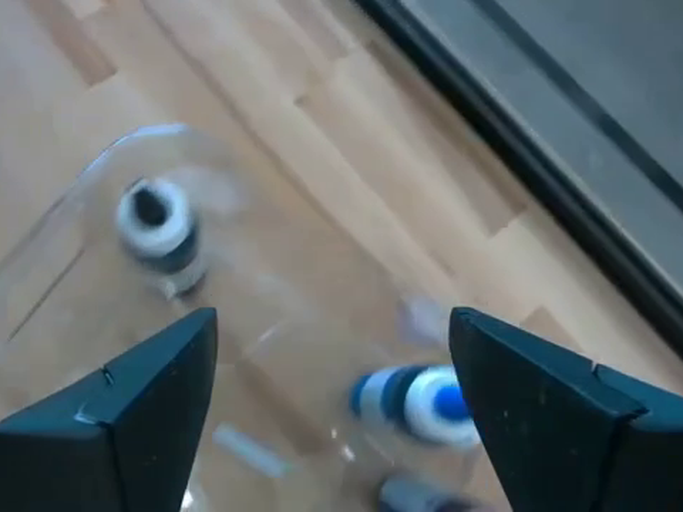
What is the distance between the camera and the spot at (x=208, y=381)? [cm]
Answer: 9.6 centimetres.
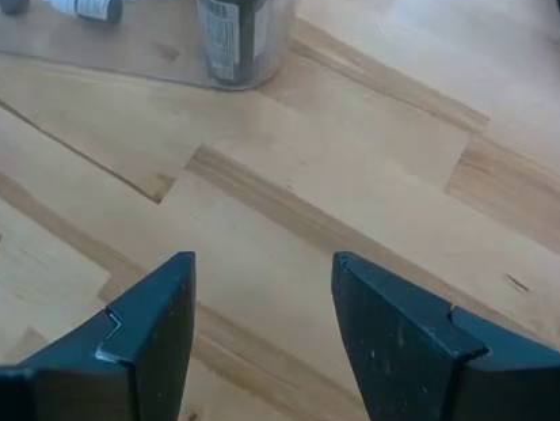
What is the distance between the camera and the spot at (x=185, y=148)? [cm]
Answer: 24.7 centimetres.
